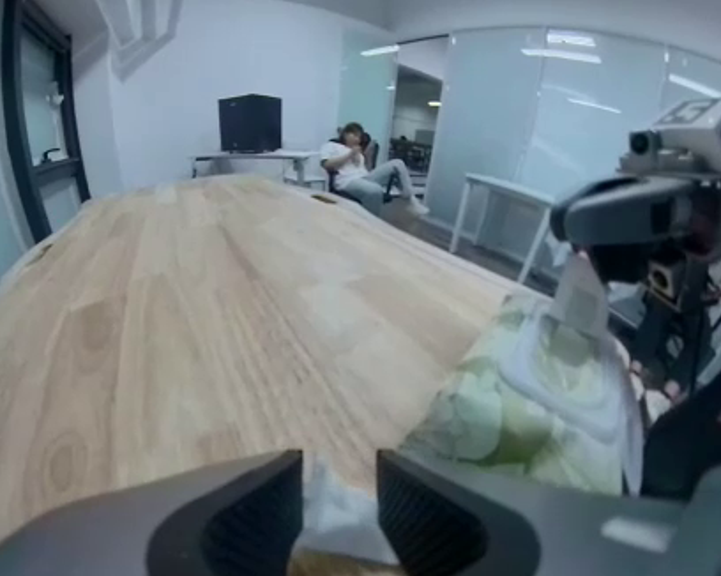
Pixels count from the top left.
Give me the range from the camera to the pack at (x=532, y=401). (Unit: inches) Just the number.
4.0
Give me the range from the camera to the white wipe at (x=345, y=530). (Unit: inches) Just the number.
3.8
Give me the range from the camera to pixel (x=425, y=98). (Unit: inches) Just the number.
146.6
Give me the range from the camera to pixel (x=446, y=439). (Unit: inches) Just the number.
4.1
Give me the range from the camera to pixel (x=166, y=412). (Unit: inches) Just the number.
5.3
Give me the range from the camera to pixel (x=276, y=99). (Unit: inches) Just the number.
80.6
